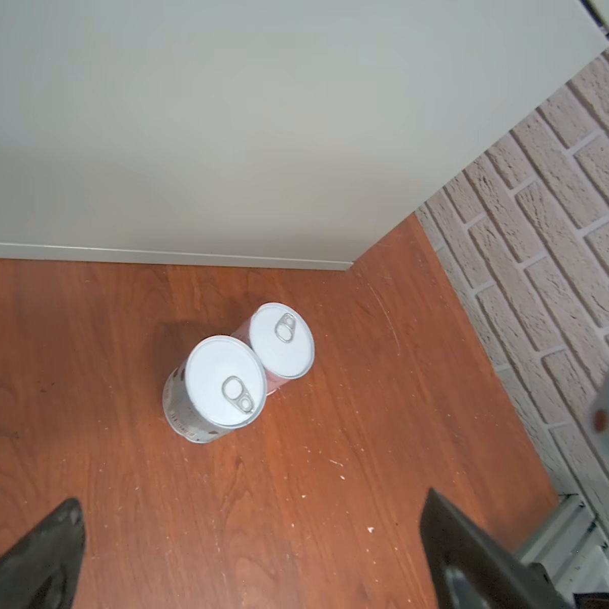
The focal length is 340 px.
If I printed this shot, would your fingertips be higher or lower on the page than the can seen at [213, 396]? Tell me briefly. In the shot, the fingertips appear lower than the can seen at [213, 396].
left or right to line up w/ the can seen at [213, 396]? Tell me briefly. Looks like left.
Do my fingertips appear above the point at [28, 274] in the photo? No.
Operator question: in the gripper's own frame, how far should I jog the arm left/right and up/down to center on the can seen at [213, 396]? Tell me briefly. Shift 30 millimeters to the left and 90 millimeters down.
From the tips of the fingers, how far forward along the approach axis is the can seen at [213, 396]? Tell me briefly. It's 160 millimeters.
